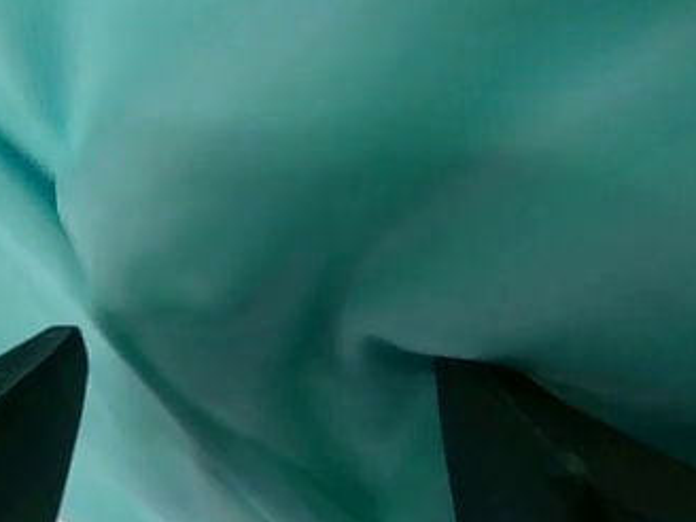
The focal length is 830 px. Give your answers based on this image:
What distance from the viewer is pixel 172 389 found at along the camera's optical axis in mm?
165

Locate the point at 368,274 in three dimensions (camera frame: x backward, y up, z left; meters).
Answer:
(-0.139, -0.002, -0.003)

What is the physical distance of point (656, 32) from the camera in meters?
0.106

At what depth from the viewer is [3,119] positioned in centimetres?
15.5

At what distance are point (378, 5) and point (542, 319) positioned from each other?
52 millimetres

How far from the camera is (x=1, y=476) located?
0.105 metres

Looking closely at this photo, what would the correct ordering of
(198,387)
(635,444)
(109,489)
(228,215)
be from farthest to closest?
1. (109,489)
2. (198,387)
3. (228,215)
4. (635,444)

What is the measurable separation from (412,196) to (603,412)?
0.047 m

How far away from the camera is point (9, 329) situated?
190 mm

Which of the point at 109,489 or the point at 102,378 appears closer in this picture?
the point at 102,378

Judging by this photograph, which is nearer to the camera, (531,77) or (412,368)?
(531,77)

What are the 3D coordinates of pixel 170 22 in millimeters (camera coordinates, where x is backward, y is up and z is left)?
(-128, 37, 28)

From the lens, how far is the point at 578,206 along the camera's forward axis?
0.119m

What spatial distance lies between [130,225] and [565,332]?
0.251 feet

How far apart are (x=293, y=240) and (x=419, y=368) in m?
0.031

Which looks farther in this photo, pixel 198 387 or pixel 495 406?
pixel 198 387

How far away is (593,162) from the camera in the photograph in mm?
115

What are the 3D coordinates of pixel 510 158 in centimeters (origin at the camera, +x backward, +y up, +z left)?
(-12.0, 1.5, -2.3)

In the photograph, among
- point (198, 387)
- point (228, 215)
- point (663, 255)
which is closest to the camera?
point (663, 255)

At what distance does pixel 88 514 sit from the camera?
218 mm

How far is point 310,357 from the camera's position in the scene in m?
0.154

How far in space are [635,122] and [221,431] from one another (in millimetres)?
100

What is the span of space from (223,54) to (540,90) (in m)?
0.047
